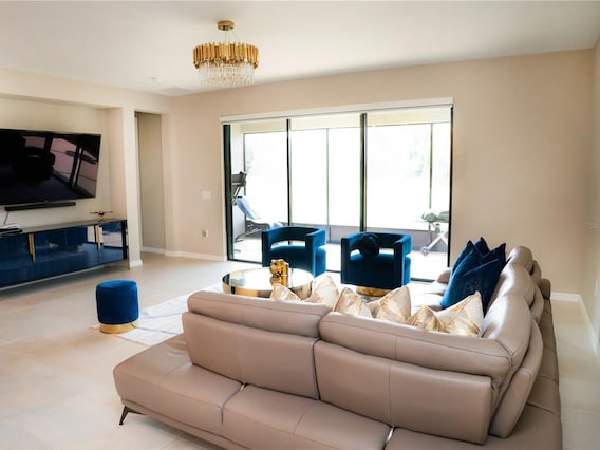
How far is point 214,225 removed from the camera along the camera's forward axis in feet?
24.6

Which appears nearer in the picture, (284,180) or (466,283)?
(466,283)

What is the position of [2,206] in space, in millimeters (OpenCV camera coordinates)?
(-3956, -246, 5735)

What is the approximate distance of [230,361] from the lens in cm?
224

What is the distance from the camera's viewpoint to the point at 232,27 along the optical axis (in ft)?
13.1

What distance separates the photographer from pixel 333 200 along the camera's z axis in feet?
21.8

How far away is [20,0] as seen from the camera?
10.8 feet

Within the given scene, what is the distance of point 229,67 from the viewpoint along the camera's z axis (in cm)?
399

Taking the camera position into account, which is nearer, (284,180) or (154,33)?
(154,33)

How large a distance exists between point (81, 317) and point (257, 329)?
3.38 metres

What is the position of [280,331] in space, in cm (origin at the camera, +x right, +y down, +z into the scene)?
(-9, 50, 207)

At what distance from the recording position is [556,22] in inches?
160

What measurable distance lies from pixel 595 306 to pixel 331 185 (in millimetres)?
3642

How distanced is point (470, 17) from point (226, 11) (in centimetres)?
212

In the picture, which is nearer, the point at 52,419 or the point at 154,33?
the point at 52,419

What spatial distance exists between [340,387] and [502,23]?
3.72 metres

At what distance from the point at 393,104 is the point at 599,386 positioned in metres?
3.90

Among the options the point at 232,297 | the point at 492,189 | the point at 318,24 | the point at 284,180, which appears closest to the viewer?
the point at 232,297

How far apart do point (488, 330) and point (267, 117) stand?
545cm

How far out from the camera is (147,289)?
5733mm

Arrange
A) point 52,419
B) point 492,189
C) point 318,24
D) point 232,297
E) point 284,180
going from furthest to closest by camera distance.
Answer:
point 284,180, point 492,189, point 318,24, point 52,419, point 232,297

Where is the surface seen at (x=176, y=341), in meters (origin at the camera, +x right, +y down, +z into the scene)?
(-0.79, 0.74, 2.78)

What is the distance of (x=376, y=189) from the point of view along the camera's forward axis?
6.23m
